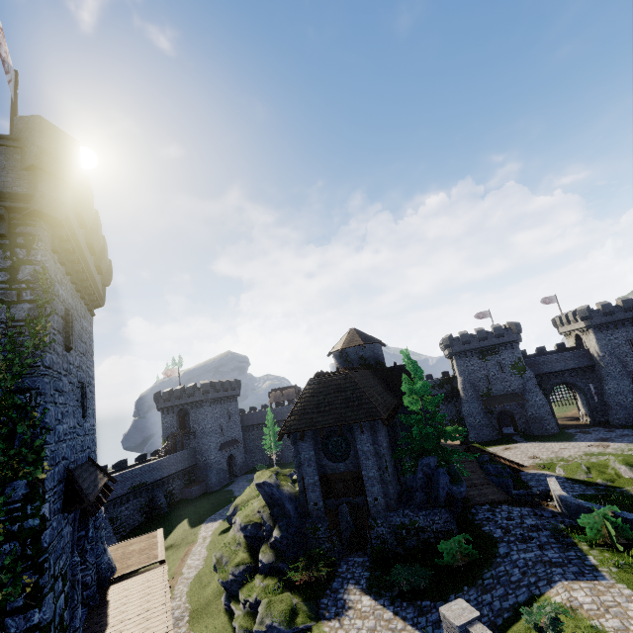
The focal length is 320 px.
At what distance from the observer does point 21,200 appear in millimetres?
9961

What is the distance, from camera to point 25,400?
29.5ft

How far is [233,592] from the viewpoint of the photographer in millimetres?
18359

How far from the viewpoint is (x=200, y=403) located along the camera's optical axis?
54.0 meters

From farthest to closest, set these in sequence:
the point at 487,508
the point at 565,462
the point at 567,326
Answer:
1. the point at 567,326
2. the point at 565,462
3. the point at 487,508

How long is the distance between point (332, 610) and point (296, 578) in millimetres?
2210

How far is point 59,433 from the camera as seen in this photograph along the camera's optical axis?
34.4 feet

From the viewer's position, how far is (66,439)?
1127 centimetres

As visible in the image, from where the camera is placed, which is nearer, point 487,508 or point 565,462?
point 487,508

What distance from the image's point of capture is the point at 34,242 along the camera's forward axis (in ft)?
33.4

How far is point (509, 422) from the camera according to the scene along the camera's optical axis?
5606 centimetres

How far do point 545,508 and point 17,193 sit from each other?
1062 inches

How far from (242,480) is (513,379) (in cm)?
4699

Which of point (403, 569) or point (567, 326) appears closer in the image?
point (403, 569)

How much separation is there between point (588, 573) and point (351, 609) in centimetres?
996

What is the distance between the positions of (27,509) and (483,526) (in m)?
19.2

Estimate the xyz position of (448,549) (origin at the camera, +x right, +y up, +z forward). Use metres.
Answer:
(6.37, -11.23, 15.26)

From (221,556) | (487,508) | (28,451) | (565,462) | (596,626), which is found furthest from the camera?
(565,462)

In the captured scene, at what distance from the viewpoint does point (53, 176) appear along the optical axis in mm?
10594

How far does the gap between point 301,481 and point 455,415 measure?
1678 inches

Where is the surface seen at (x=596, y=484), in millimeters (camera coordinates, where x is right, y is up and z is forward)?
(20307, -12141, 22922)

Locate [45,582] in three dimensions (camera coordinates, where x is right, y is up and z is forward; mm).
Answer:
(-7204, -7047, 8398)
